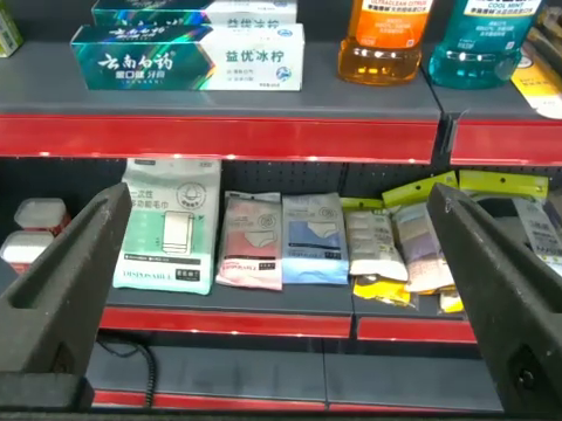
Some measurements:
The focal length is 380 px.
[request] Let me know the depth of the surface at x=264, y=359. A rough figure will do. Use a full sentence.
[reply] The estimated depth of the surface at x=264, y=359 from the camera is 101 cm.
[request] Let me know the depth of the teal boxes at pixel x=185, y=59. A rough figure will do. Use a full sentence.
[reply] The estimated depth of the teal boxes at pixel x=185, y=59 from the camera is 35 cm.
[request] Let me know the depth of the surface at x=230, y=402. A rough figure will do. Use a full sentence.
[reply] The estimated depth of the surface at x=230, y=402 from the camera is 93 cm.
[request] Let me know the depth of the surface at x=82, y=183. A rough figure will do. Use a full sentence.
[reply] The estimated depth of the surface at x=82, y=183 from the camera is 79 cm.
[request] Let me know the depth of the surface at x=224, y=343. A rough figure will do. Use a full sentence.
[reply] The estimated depth of the surface at x=224, y=343 from the camera is 103 cm.
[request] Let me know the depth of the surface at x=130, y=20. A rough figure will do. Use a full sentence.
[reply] The estimated depth of the surface at x=130, y=20 from the camera is 38 cm.
